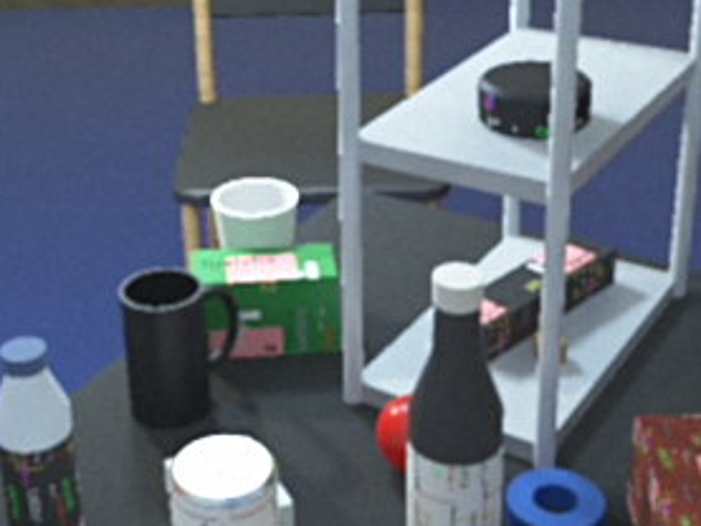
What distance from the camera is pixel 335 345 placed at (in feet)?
3.662

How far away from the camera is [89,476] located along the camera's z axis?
969mm

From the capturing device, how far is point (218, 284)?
1075mm

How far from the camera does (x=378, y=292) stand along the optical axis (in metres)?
1.210

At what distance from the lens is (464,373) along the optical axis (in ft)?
2.547

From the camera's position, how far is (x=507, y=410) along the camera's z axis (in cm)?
101.1

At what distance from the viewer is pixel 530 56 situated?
3.600ft

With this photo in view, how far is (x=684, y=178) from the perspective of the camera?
1.142m

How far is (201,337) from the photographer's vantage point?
100.2 centimetres
